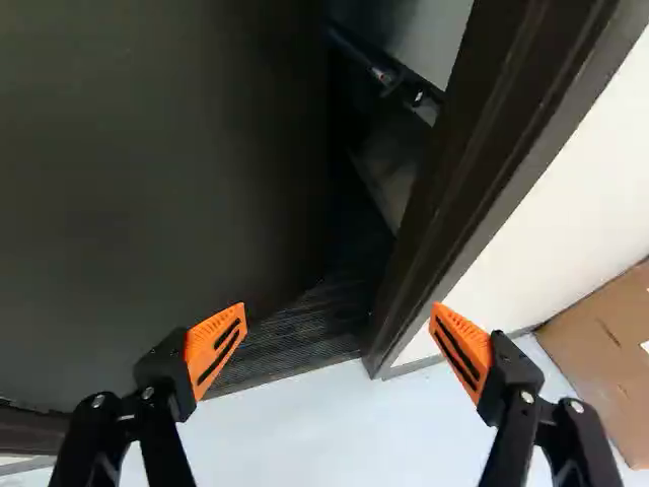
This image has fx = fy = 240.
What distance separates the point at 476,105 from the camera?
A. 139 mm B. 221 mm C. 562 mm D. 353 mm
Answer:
B
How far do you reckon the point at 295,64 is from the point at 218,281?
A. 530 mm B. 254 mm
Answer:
A
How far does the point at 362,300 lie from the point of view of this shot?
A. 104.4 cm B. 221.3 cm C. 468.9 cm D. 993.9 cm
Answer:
A
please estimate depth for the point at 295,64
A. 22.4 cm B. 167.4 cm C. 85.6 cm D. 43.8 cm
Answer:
D
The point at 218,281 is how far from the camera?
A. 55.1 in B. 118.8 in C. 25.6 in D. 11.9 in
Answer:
C
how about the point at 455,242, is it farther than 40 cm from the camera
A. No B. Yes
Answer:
A
